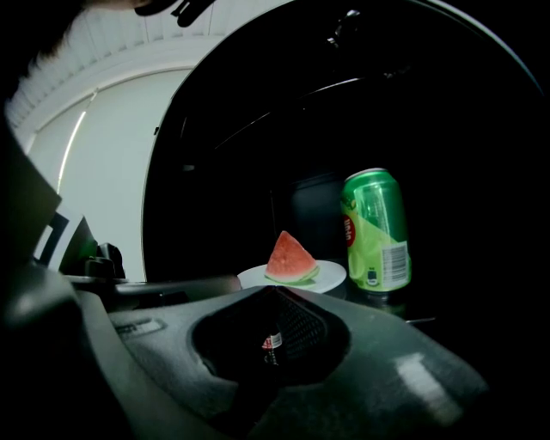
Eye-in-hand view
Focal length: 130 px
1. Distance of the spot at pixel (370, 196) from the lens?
Around 3.8in.
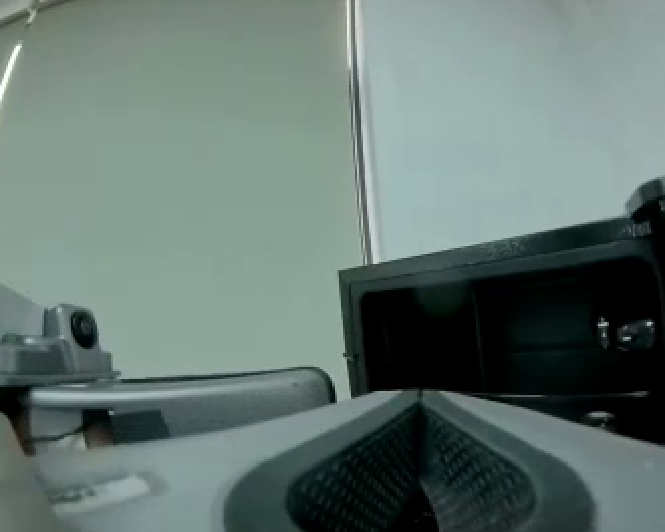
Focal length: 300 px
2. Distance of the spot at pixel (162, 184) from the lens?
Around 39.4in.
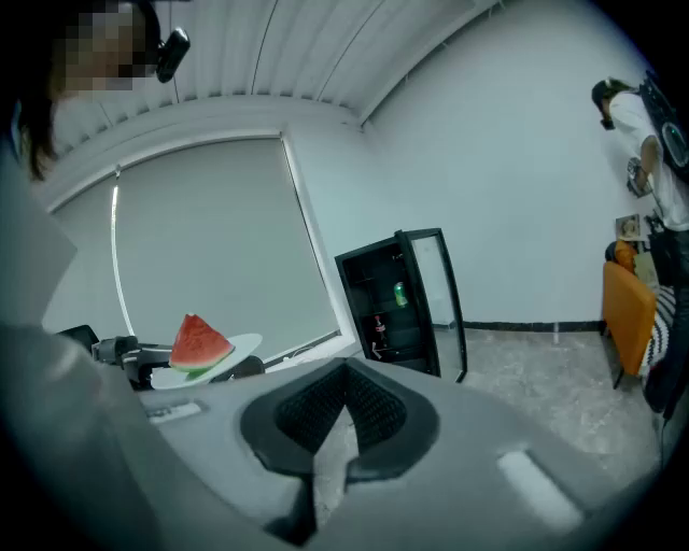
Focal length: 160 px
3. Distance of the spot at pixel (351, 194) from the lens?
Around 56.3in.
